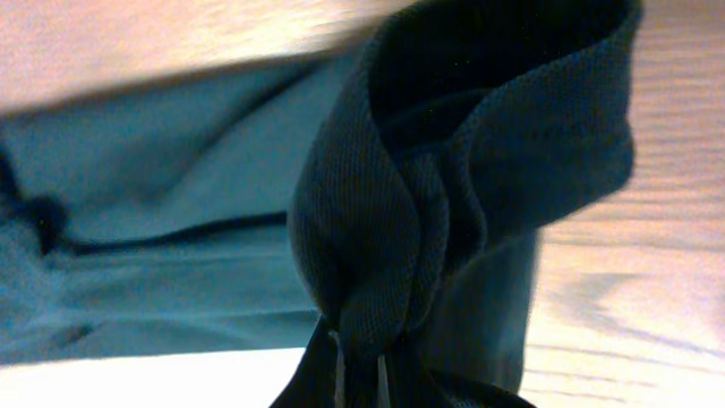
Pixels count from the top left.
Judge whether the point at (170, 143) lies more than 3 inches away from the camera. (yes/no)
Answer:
yes
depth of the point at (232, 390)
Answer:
10.3 inches
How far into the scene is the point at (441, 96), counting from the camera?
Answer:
5.9 inches
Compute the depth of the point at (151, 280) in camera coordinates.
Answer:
8.6 inches
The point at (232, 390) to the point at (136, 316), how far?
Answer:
3.4 inches
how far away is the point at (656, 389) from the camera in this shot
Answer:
8.4 inches
